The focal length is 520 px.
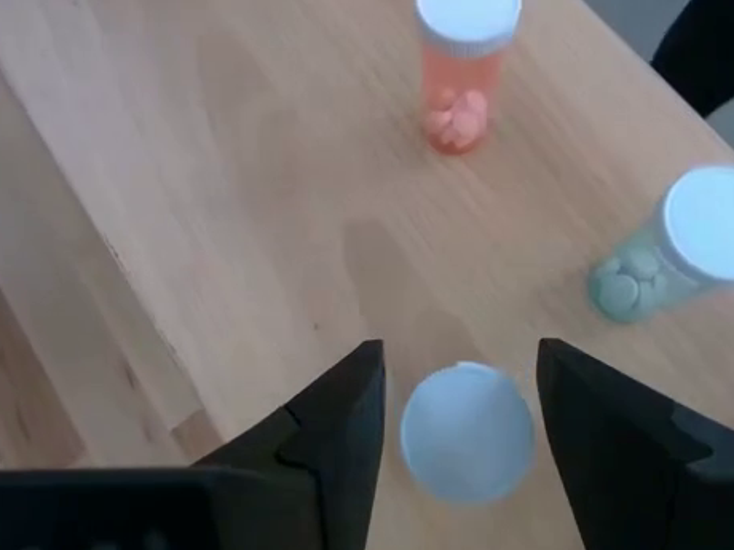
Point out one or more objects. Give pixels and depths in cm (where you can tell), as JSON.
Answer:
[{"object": "teal bottle", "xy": [650, 271]}, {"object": "red bottle", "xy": [461, 80], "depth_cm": 13.7}, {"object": "white-capped bottle", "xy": [468, 434], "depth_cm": 9.7}, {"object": "shelf", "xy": [219, 192], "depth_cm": 18.2}]

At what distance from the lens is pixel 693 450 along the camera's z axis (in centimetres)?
5.7

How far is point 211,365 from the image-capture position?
168 mm

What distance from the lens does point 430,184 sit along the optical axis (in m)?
0.173

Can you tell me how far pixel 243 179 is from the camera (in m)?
0.182

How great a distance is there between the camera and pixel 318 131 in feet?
0.600

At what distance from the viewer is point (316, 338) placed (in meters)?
0.166

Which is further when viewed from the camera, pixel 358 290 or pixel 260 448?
pixel 358 290

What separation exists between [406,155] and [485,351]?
72mm

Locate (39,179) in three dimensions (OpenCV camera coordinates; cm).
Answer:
(-21.5, -6.3, 36.3)

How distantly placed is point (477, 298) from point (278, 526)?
0.123m

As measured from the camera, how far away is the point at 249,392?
16.5cm

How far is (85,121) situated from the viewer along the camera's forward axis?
196 mm

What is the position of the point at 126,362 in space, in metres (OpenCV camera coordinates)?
(-0.143, 0.053, 0.324)

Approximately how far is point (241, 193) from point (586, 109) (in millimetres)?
123

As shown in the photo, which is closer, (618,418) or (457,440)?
(618,418)

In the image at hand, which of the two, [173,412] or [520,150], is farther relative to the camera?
[173,412]

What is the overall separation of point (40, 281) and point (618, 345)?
34.0 centimetres
